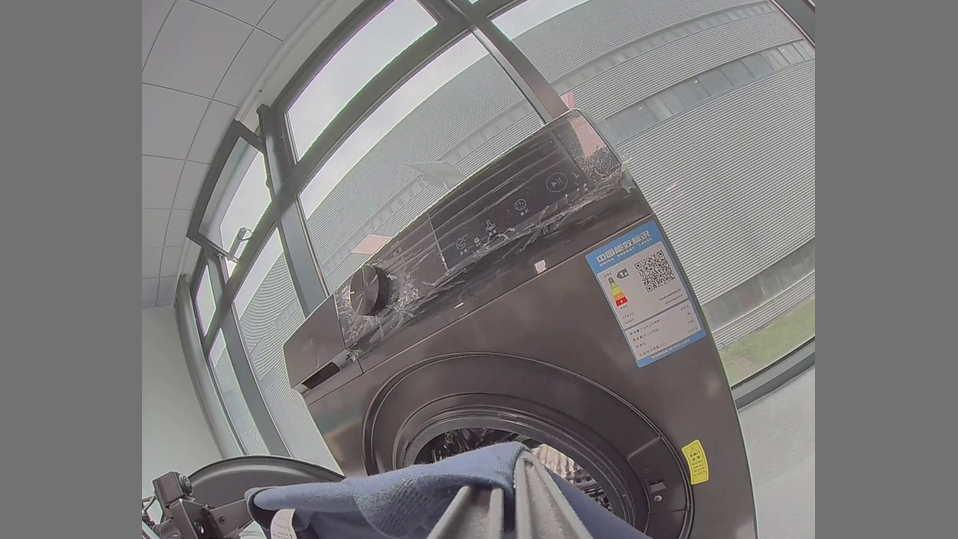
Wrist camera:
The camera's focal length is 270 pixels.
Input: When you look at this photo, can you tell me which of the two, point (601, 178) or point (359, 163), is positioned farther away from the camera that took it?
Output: point (359, 163)
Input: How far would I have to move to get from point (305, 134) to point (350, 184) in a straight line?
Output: about 0.68 metres
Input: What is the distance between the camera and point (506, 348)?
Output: about 0.26 metres
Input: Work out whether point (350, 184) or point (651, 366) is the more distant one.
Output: point (350, 184)
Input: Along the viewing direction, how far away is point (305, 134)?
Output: about 1.66 metres
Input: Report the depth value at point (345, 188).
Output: about 1.50 metres
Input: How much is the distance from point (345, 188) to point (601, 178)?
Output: about 1.60 metres
